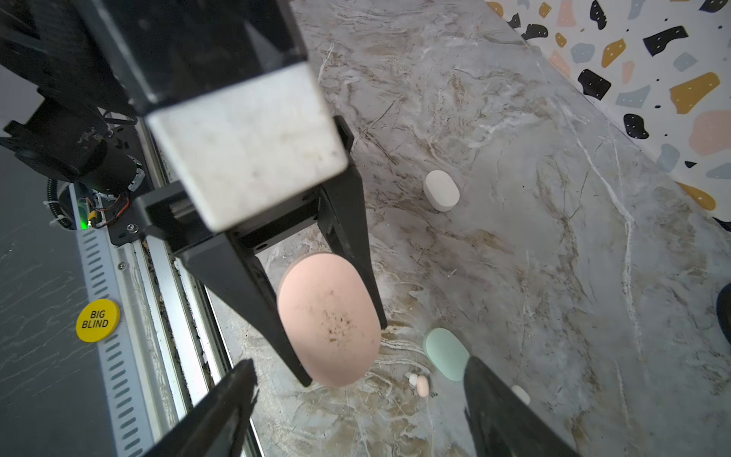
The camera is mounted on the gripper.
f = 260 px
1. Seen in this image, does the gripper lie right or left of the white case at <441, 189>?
Left
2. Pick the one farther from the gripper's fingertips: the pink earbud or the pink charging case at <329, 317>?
The pink earbud
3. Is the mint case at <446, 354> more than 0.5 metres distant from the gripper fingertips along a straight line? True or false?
False
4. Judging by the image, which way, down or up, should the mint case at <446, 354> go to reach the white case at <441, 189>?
Up
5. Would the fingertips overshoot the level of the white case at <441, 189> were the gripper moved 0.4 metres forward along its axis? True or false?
True
